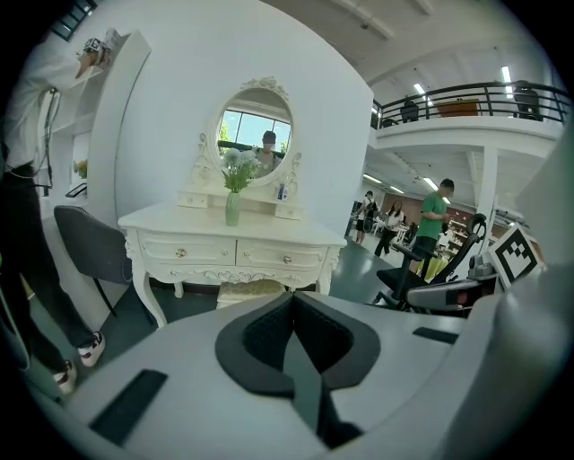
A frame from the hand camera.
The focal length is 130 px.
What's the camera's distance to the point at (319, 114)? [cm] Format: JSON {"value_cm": 71.4}
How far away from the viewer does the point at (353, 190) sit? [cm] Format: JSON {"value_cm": 101.7}
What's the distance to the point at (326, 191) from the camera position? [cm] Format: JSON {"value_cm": 93.9}
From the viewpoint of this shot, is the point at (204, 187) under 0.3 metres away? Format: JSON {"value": false}
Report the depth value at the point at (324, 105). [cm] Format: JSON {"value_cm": 69.5}
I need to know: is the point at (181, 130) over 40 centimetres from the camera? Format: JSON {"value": true}
